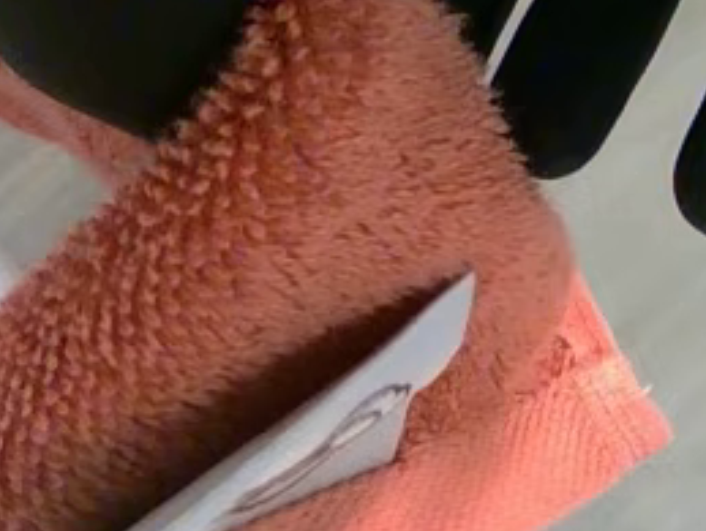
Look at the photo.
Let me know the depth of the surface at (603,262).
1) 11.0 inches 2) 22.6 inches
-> 2) 22.6 inches
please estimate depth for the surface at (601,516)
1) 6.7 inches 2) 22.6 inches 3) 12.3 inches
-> 2) 22.6 inches
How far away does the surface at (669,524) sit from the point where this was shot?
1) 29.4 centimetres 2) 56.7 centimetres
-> 2) 56.7 centimetres
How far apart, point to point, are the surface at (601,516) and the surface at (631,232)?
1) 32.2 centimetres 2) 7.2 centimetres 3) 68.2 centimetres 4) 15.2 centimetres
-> 4) 15.2 centimetres
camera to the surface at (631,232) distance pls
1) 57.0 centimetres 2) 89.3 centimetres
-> 1) 57.0 centimetres
